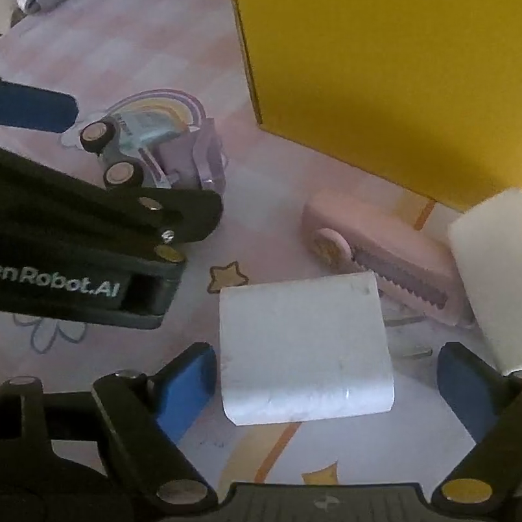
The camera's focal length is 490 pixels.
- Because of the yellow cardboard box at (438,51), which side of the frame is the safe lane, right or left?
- left
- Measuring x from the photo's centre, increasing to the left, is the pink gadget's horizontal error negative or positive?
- negative
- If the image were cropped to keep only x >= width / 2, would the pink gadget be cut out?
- no
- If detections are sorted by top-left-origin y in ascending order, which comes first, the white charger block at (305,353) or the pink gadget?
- the pink gadget
